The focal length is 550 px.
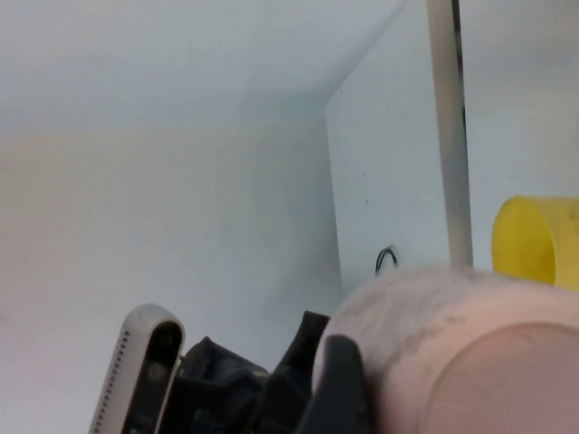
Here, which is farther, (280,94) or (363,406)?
(280,94)

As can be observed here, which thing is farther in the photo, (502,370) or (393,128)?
(393,128)

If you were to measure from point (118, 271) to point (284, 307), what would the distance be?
411 mm

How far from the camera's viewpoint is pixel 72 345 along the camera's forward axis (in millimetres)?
1243

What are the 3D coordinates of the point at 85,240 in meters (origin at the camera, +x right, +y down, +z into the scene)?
(-0.459, 0.028, 1.254)

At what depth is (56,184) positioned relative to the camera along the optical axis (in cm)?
124.0

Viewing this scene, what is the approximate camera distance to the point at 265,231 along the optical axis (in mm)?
1374

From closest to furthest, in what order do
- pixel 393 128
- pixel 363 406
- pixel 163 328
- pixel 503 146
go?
pixel 363 406
pixel 163 328
pixel 503 146
pixel 393 128

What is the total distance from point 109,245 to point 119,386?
1052 millimetres

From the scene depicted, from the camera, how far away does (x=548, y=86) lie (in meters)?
0.480

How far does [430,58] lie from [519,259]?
1.385ft

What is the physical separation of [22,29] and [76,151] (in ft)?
1.776

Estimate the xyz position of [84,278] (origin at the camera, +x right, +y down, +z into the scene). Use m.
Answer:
(-0.461, 0.114, 1.252)

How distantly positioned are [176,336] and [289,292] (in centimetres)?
111.1

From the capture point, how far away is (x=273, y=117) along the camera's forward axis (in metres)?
1.339

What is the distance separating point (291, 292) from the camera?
1.393 m

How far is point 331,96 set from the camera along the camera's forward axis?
1226 millimetres

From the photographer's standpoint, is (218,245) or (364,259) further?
(218,245)

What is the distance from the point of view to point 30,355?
1.220 m

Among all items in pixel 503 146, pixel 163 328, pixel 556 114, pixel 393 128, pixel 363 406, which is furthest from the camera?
pixel 393 128

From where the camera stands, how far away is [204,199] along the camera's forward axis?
1332mm

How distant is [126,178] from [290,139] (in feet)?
1.357

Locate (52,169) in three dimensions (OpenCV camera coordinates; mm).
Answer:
(-526, -133, 1238)
